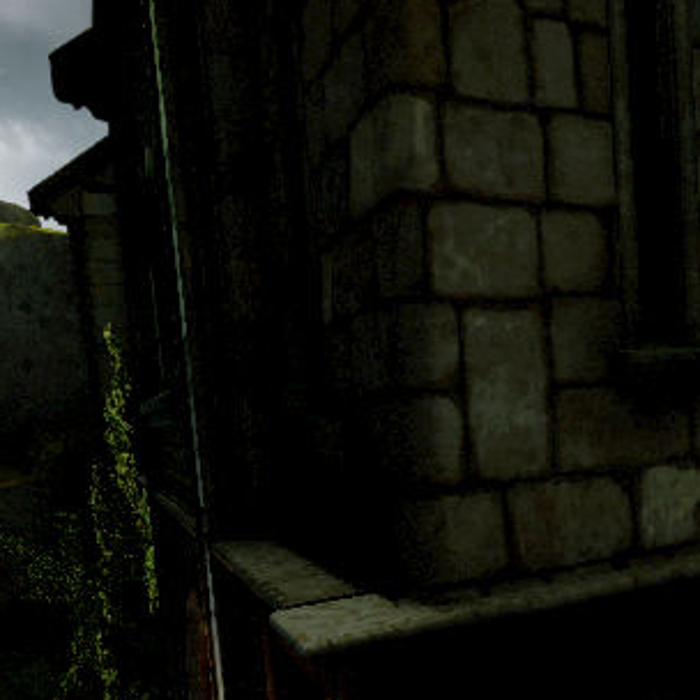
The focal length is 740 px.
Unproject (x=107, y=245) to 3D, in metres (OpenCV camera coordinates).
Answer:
(-3.39, -1.37, 11.84)

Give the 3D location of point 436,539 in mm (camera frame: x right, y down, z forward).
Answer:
(280, 618, 2290)

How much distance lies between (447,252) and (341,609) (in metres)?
1.21

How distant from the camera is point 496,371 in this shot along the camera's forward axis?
2.42 metres

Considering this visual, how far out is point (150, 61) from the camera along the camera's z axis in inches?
184

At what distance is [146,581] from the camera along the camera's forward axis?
448 inches

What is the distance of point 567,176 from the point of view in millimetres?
2574

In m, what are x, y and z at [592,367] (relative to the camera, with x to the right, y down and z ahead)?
(0.87, 0.07, 2.54)

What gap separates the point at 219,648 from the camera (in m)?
3.91

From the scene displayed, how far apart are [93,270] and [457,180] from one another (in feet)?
33.1

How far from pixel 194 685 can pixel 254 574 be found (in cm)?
493

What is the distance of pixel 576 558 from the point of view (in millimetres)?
2442

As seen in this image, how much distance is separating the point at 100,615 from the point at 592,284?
1180 centimetres

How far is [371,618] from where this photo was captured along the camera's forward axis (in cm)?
222

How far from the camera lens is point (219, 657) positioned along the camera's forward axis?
3.92m

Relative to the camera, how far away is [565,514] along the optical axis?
2445 mm
